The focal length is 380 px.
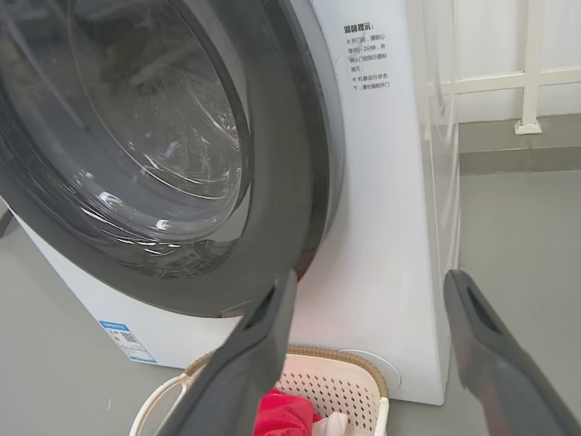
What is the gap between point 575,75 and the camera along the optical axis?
908 mm

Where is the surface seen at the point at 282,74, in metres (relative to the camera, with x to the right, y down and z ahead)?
(-0.005, -0.104, 0.275)

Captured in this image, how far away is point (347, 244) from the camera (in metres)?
0.39

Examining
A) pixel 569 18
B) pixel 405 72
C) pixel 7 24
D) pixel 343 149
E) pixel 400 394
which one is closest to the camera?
pixel 405 72

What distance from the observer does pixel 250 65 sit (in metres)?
0.29

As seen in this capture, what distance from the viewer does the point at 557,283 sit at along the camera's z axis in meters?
0.62

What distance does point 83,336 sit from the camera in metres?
0.94

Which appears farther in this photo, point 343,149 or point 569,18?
point 569,18

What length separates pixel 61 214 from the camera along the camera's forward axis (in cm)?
51.8

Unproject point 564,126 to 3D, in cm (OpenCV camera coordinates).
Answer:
(81.5, -27.6, 98.9)

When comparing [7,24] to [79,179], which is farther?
[79,179]

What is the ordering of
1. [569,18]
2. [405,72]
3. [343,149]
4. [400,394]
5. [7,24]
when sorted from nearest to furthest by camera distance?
[405,72], [343,149], [7,24], [400,394], [569,18]

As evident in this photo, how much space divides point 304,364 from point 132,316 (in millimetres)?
318

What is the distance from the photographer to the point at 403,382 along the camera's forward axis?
0.49 metres

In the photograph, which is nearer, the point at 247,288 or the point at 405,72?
the point at 405,72

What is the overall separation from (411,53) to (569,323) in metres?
0.56

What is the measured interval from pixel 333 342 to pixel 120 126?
0.39 metres

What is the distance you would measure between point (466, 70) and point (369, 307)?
0.93 m

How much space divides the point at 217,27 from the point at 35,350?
3.129 feet

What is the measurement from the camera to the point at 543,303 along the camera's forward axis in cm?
60.0

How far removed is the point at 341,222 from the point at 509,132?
0.94 metres

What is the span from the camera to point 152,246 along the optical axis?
49.2 centimetres

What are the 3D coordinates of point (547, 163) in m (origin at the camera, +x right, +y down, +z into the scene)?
(0.707, -0.153, 0.927)
